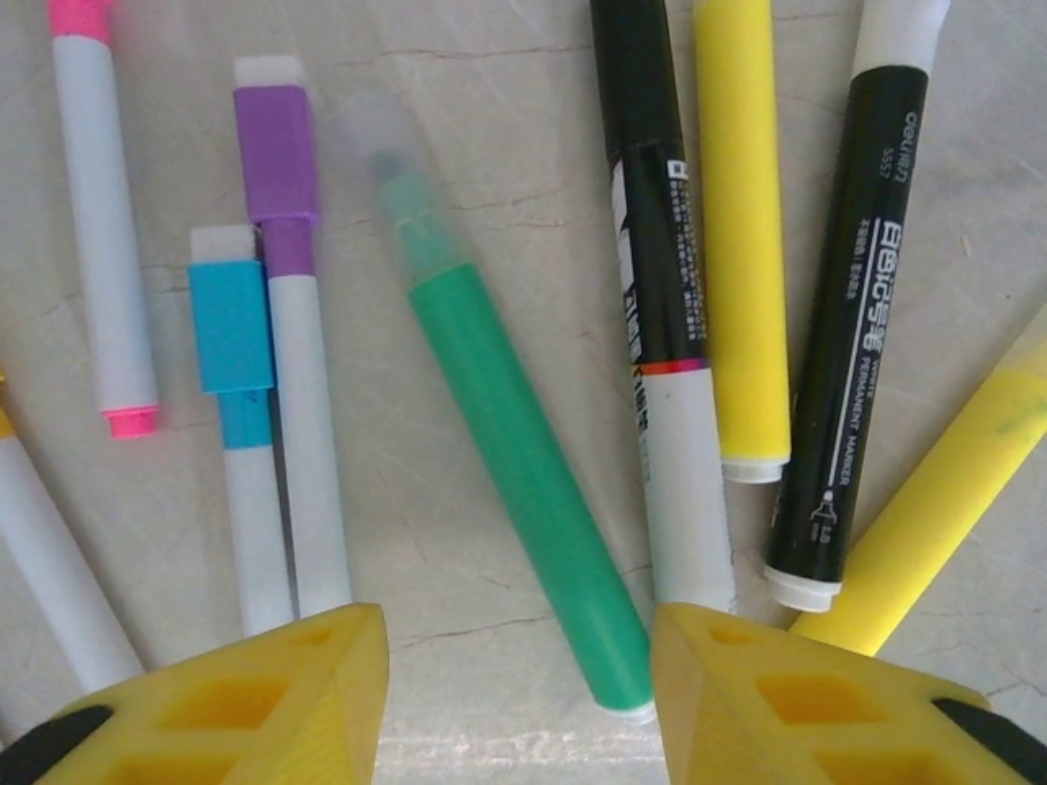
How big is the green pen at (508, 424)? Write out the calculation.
Real size ≈ 14.3 cm
Edges: (359, 94), (643, 722)
Size in the image = √((643 - 359)² + (722 - 94)²) = 689 px
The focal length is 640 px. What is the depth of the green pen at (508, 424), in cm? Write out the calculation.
Depth = focal length × real size / size in the image = 640 × 14.3 / 689 = 13.3 cm
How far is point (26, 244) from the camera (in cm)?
12.2
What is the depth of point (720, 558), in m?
0.127
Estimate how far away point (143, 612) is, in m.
0.127
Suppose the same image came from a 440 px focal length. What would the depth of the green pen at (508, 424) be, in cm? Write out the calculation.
Depth = focal length × real size / size in the image = 440 × 14.3 / 689 = 9.1 cm
